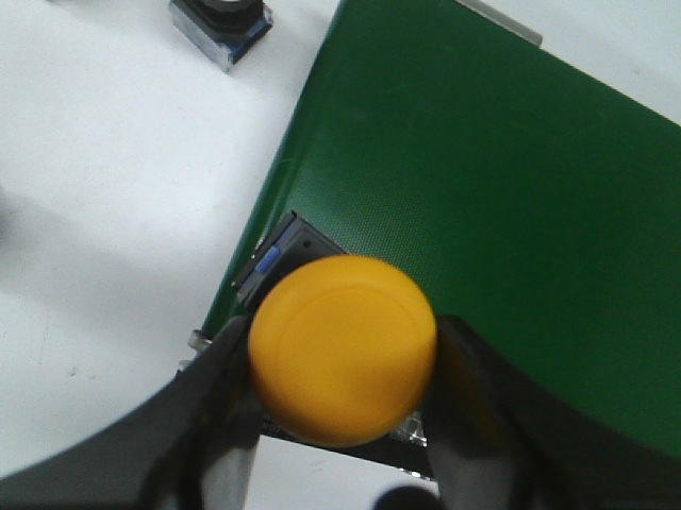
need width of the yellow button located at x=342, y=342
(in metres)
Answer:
about 0.039 m
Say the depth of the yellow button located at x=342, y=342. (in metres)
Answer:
about 0.104 m
